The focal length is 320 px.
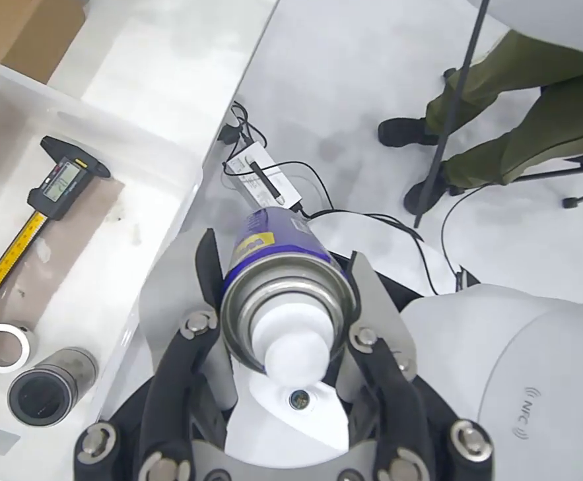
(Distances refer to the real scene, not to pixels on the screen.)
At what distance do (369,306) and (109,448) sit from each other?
0.271ft

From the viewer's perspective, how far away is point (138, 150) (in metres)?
0.308

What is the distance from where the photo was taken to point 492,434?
0.768ft

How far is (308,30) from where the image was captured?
3.992 feet

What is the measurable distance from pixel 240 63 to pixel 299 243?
347 millimetres

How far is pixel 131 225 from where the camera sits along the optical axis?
34.0 centimetres

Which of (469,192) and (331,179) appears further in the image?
(469,192)

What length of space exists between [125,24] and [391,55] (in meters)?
1.204

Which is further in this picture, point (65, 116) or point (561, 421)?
point (65, 116)

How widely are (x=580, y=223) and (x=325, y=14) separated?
1490 millimetres

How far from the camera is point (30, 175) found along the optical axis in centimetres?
32.1

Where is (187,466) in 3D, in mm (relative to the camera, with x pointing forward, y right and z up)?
(57, -20, -44)

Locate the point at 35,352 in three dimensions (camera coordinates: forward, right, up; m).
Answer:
(0.308, -0.263, -0.114)

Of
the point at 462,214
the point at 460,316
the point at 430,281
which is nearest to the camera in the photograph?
the point at 460,316

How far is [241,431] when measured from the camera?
40.51 inches

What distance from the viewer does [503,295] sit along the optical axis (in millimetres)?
321

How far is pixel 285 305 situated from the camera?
0.307 ft

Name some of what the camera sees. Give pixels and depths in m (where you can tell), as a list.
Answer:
- metal ring [4,345]
- blue spray can [282,272]: 0.103 m
- clear plastic bin [171,175]
- yellow-scaled digital caliper [21,235]: 0.307 m
- dark cylindrical sleeve [49,385]: 0.252 m
